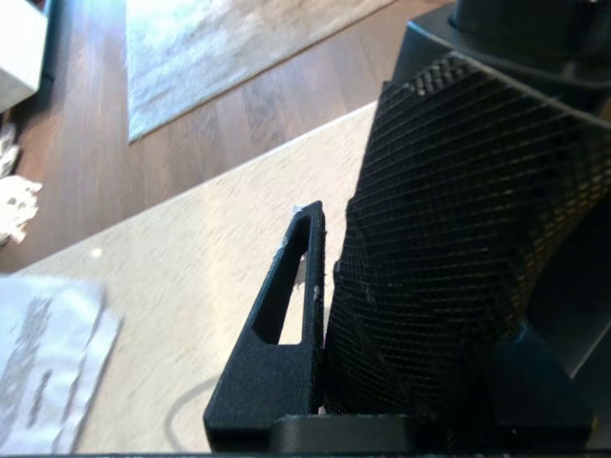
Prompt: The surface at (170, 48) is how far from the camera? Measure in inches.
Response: Maybe 83.8 in.

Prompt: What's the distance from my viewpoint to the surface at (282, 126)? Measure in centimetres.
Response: The surface at (282, 126) sits about 159.8 cm away.

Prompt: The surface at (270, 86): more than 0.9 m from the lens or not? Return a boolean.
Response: True

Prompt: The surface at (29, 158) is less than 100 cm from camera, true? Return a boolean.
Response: False

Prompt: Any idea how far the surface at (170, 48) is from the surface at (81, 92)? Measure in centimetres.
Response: Just about 62.0 cm.

